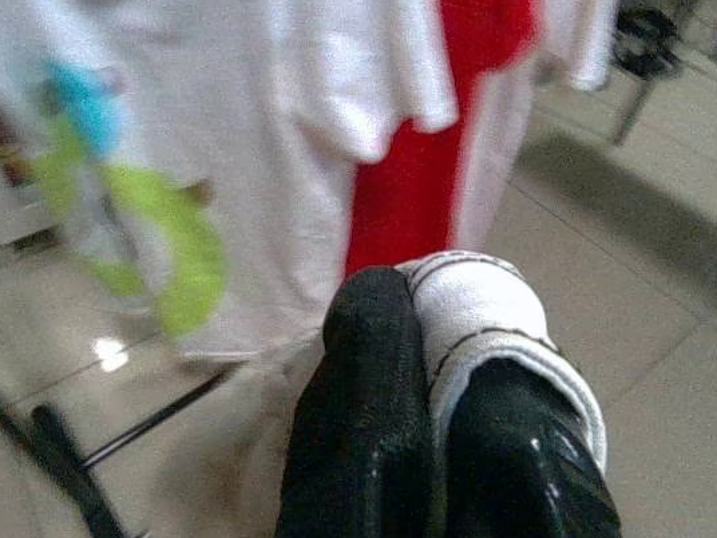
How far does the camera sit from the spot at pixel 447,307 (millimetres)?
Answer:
77mm
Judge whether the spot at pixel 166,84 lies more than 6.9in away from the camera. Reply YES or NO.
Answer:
YES
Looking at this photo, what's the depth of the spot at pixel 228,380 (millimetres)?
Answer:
884mm
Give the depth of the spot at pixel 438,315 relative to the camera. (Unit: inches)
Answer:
3.0in
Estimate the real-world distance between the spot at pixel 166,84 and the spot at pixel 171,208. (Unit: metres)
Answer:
0.121m
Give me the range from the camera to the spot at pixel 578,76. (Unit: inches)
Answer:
21.8in
